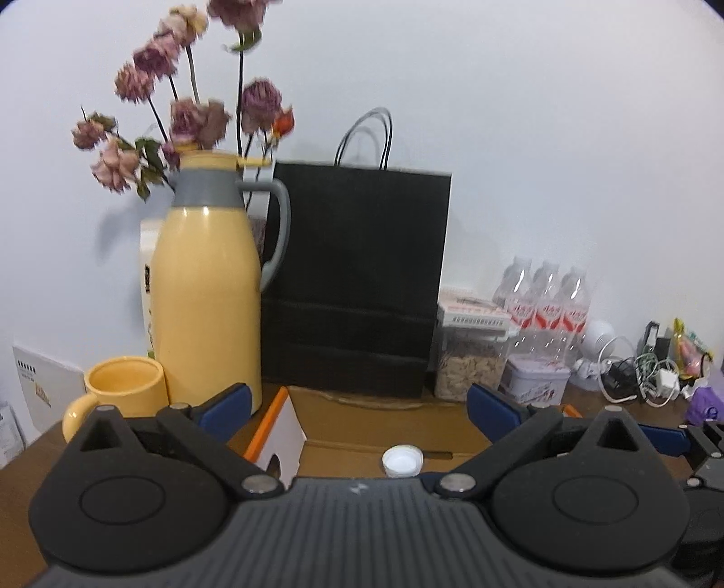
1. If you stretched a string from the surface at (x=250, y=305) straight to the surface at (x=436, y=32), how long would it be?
approximately 57.9 centimetres
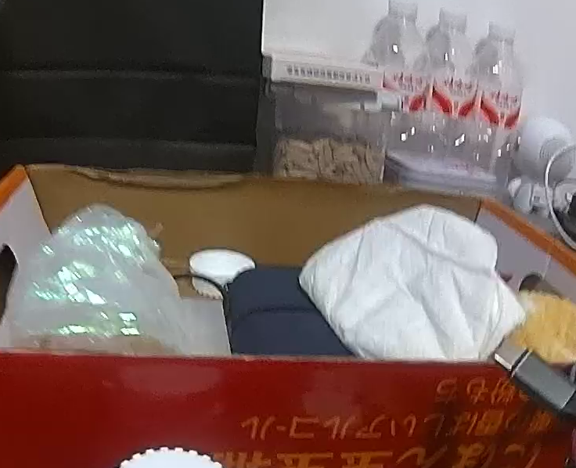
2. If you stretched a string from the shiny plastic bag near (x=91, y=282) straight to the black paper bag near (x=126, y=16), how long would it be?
approximately 38.1 centimetres
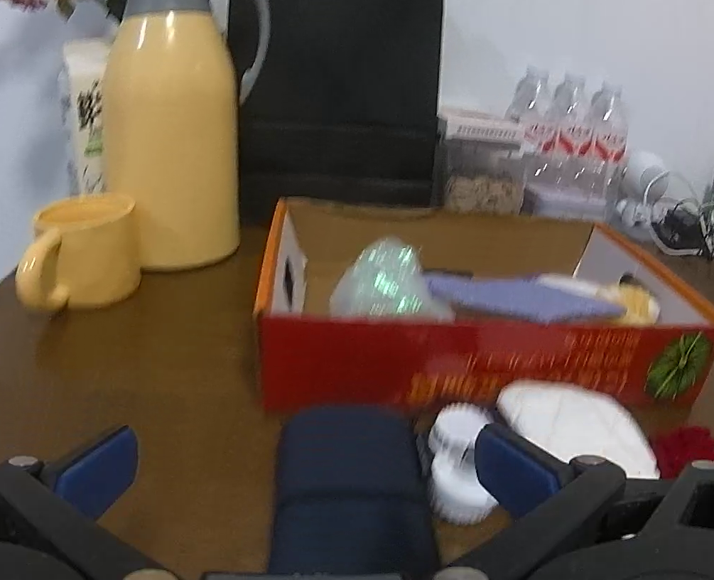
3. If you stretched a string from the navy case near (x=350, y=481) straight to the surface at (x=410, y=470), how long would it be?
approximately 3.1 centimetres
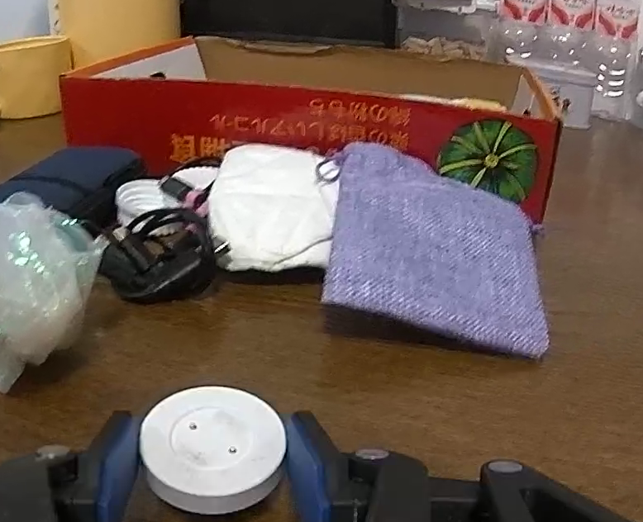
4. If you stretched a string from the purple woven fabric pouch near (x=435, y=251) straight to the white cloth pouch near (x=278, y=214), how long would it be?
approximately 7.9 centimetres
